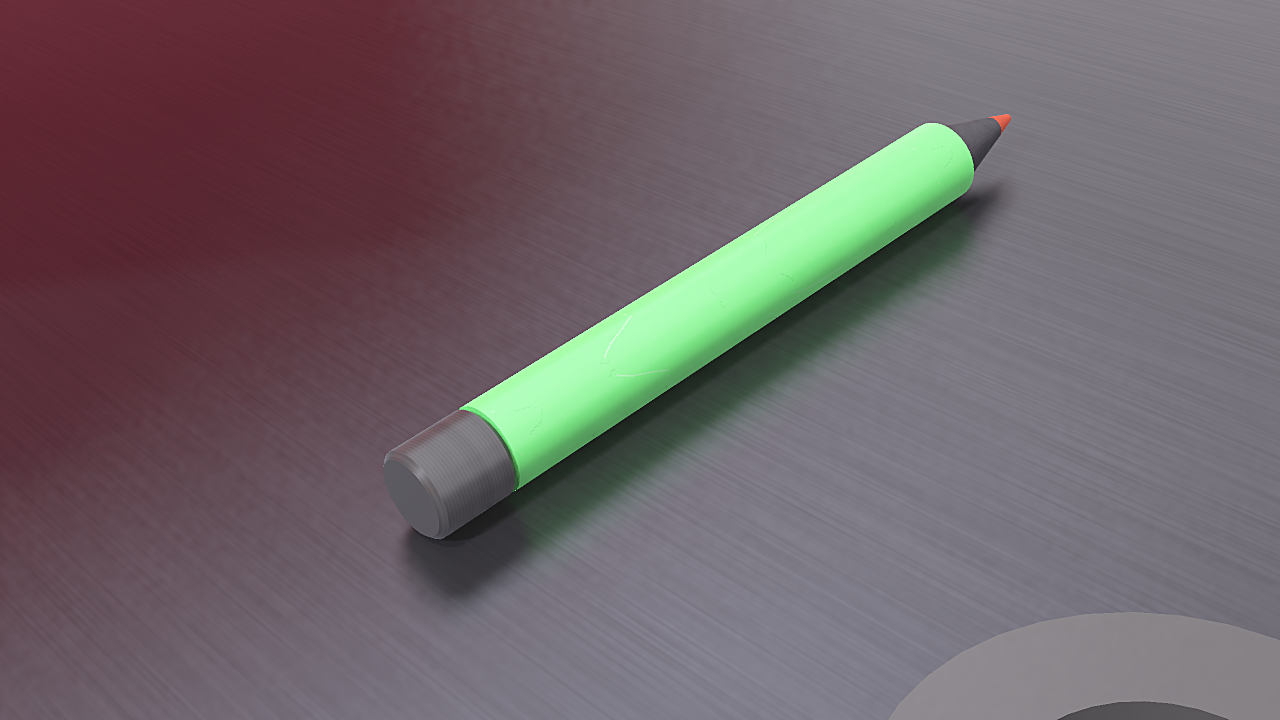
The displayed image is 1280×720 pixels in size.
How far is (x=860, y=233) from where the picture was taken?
283 mm

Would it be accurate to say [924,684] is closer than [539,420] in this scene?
Yes

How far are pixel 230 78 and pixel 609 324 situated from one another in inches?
7.17

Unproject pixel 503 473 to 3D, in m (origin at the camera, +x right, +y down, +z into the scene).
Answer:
(-0.020, 0.017, 0.241)

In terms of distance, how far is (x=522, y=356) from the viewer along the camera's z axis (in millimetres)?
281

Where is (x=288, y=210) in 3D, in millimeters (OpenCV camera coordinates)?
(-72, -31, 338)

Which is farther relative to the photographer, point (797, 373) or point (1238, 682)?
point (797, 373)

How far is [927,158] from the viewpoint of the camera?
0.294 m

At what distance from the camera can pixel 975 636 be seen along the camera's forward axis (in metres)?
0.213

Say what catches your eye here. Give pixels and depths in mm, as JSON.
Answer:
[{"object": "marker", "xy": [677, 328], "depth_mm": 260}]

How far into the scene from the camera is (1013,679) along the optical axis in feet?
0.592

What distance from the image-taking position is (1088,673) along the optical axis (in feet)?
0.590

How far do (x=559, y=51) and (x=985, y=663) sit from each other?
23.9cm

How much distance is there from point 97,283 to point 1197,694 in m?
0.227

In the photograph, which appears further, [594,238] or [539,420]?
[594,238]

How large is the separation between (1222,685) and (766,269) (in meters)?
0.115

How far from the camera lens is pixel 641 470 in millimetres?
251

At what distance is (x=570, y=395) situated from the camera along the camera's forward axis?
24.8 centimetres
